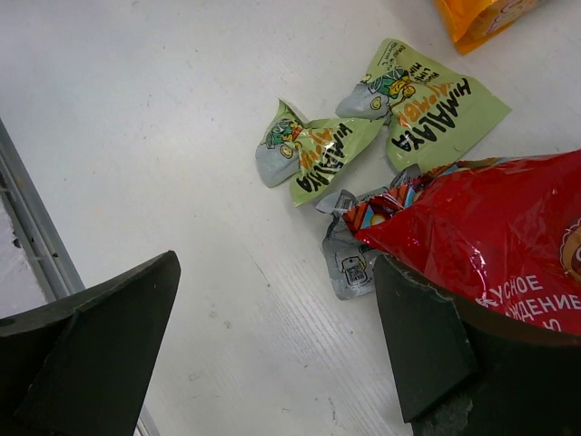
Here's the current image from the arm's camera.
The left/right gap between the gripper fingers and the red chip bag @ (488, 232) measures 95 millimeters right.
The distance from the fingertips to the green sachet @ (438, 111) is 169 millimeters.
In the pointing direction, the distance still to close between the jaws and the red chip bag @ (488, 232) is 16 millimeters.
